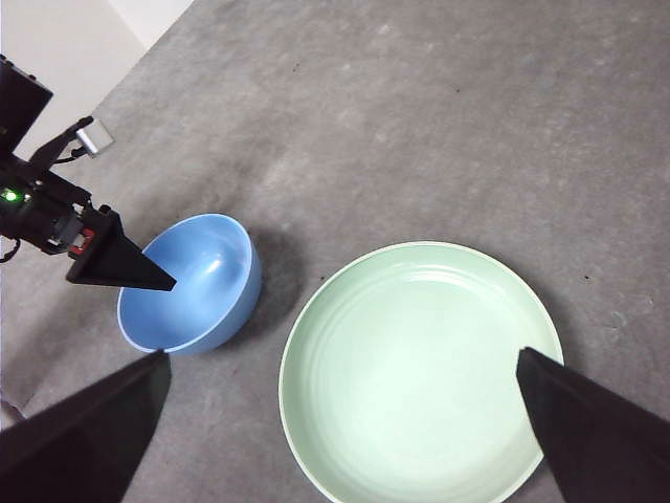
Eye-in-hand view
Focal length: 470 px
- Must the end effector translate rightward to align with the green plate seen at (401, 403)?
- yes
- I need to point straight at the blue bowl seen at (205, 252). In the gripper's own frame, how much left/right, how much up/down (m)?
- 0.137 m left, 0.099 m down
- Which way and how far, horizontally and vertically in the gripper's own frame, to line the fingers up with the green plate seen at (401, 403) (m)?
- 0.041 m right, 0.152 m down
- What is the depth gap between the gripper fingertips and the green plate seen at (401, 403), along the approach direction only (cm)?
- roughly 17.1 cm
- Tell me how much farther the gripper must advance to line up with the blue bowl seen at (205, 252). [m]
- roughly 0.332 m
